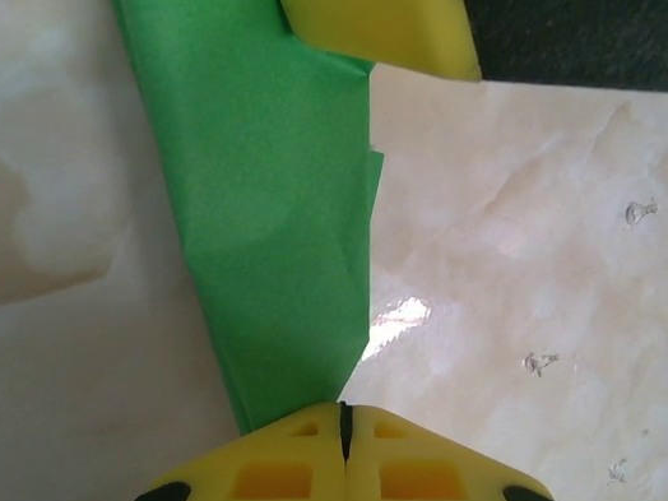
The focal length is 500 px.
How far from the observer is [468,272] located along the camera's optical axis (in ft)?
0.38

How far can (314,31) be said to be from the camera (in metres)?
0.08

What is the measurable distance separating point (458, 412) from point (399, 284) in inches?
1.44

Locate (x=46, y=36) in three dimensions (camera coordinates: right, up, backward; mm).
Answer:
(-42, 31, -74)

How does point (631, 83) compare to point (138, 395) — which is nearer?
point (631, 83)

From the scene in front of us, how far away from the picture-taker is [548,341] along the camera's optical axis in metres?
0.13

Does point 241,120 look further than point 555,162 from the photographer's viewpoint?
No

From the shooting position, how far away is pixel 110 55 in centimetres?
7.8

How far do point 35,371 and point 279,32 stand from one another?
6.7cm

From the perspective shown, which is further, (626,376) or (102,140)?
(626,376)

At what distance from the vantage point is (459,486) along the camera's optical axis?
0.07 metres

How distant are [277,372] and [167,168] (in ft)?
0.13

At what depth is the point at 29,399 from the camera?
0.08 m

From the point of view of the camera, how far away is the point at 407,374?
0.11 m

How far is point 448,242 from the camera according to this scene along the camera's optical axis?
0.11 m

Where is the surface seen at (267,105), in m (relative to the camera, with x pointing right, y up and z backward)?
(-0.011, 0.024, -0.083)

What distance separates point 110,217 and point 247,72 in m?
0.03

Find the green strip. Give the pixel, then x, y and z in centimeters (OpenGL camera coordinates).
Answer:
[263,193], at (-1.2, 1.0, -8.5)
